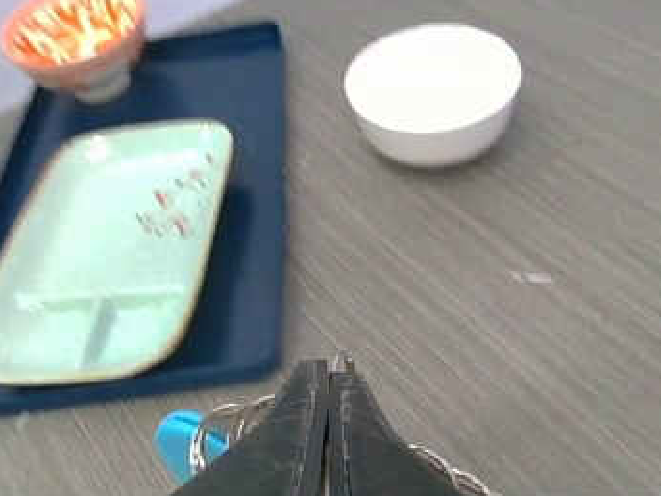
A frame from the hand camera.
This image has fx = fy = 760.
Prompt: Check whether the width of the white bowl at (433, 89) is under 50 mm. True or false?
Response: False

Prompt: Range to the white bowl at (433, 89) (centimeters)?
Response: Approximately 51.8 cm

